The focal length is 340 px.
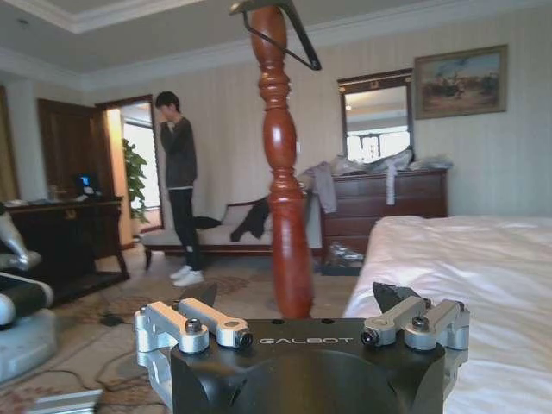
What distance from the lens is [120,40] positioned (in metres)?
3.658

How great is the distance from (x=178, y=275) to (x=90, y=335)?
112.6 cm

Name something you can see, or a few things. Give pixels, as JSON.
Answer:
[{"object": "hanger", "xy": [285, 29]}]

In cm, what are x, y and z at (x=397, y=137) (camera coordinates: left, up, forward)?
(-123.2, 76.3, 350.0)

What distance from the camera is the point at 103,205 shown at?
3132 mm

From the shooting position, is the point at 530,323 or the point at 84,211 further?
the point at 84,211

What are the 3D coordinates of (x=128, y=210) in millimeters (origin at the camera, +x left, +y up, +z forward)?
(2311, 9, 5260)

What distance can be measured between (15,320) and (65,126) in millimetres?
3313

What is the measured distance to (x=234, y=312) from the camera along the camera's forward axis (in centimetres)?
232.2

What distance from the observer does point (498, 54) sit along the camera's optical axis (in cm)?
319.7

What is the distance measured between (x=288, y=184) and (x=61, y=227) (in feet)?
9.314

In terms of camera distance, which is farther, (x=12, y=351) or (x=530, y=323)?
(x=12, y=351)

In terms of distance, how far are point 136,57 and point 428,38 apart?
3331 millimetres

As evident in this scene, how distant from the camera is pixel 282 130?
2.488 feet

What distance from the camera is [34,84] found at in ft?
13.079

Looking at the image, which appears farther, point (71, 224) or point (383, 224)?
point (71, 224)

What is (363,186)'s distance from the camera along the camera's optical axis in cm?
321.1

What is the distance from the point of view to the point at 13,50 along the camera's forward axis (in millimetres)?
3736
